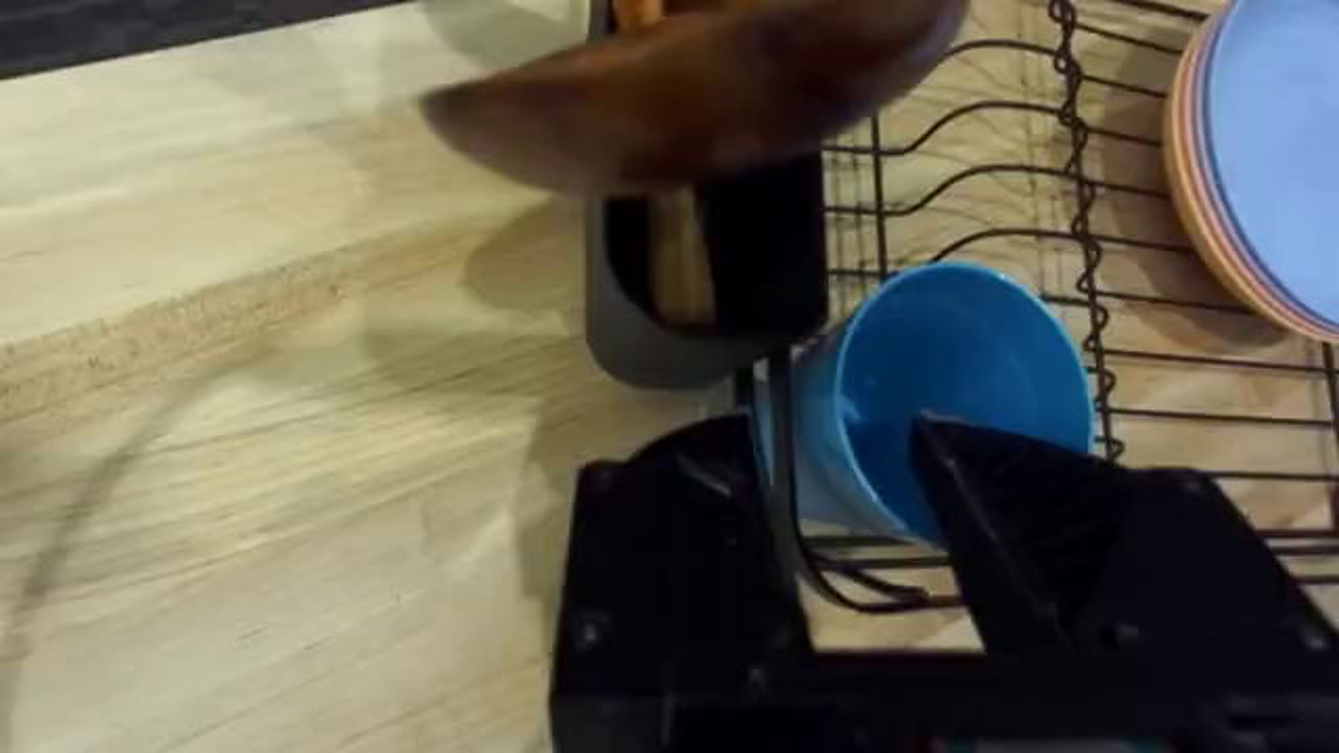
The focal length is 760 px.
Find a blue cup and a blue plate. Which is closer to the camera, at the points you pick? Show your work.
Blue cup: at (950, 348), depth ≈ 23.7 cm
Blue plate: at (1271, 70), depth ≈ 37.9 cm
Compare the depths: 23.7 < 37.9
Closer to the camera: blue cup
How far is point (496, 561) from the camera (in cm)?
27.3
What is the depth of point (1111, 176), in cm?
39.1
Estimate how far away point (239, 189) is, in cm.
27.3
